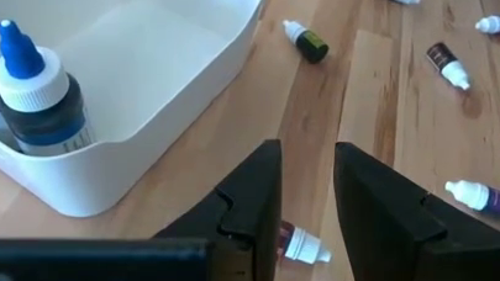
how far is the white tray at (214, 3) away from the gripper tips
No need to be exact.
24 cm
